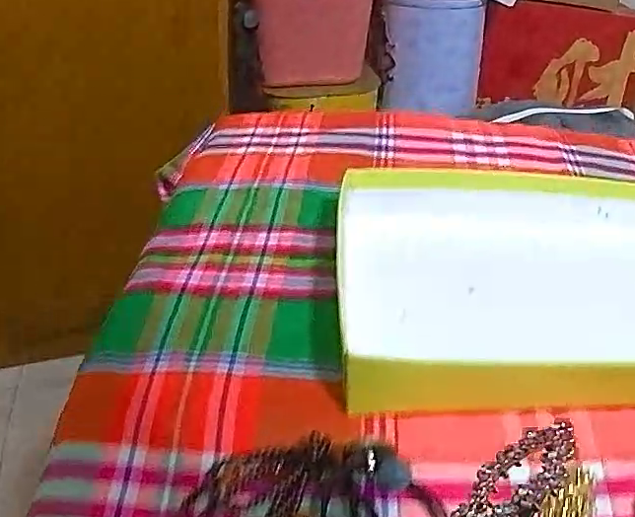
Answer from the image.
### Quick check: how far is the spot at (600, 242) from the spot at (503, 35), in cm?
88.3 centimetres

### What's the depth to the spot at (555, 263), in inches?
12.5 inches

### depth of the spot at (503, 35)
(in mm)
1088 millimetres

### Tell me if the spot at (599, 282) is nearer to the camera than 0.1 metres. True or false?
false

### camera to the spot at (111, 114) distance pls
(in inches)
29.3 inches

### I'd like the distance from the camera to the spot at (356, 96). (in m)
1.028 metres

